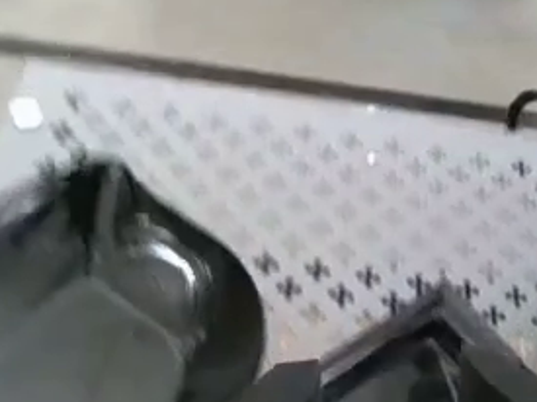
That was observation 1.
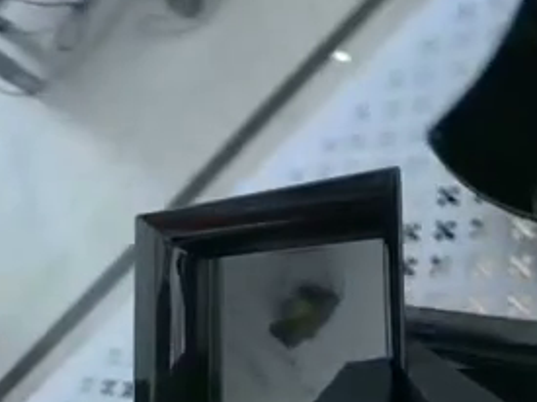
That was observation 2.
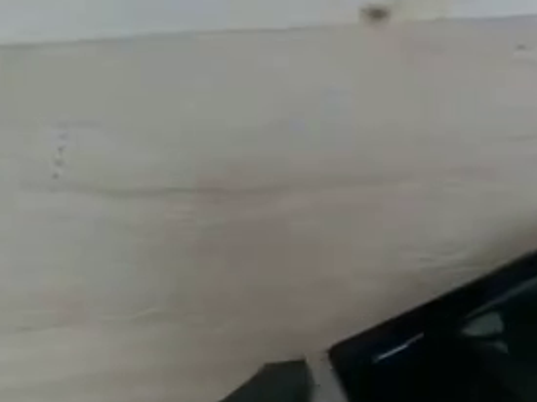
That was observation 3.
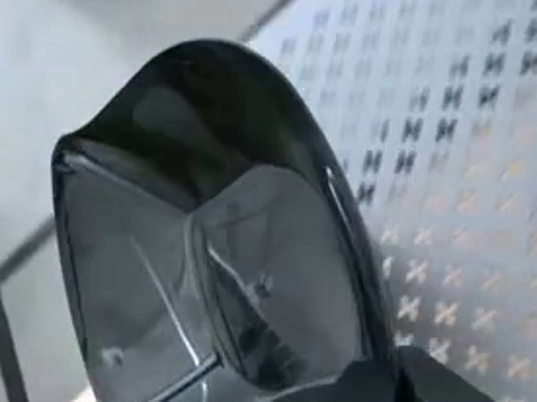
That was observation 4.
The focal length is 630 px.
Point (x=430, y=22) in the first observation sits 195.0 cm from the camera.
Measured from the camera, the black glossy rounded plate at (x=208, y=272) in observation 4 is 15.8 cm away.
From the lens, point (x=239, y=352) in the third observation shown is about 11.0 cm away.
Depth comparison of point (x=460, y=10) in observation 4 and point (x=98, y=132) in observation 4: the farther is point (x=460, y=10) in observation 4.
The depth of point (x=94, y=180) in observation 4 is 16.8 cm.
